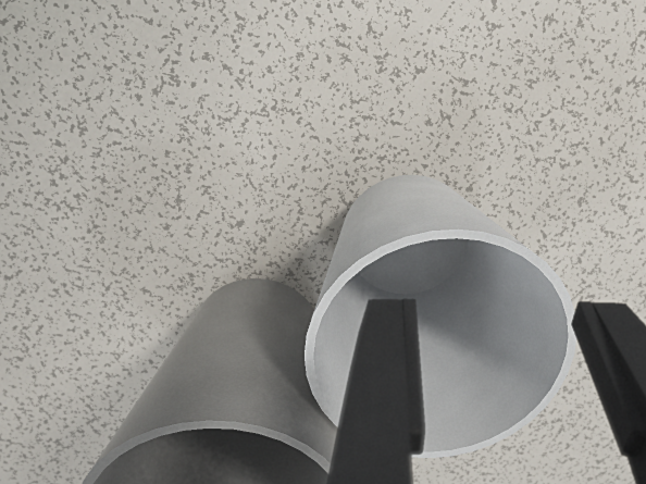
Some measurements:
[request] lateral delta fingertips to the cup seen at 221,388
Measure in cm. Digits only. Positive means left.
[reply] +7.1
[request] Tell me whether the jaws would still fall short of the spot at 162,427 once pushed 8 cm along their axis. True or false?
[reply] False.
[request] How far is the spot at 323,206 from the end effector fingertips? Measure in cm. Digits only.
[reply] 17.5
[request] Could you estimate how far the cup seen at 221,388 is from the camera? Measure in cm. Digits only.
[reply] 18.3
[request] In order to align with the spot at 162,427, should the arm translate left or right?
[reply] left
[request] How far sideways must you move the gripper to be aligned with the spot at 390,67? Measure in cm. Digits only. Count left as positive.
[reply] +1.5
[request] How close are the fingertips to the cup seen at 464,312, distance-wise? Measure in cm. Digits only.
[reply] 16.2
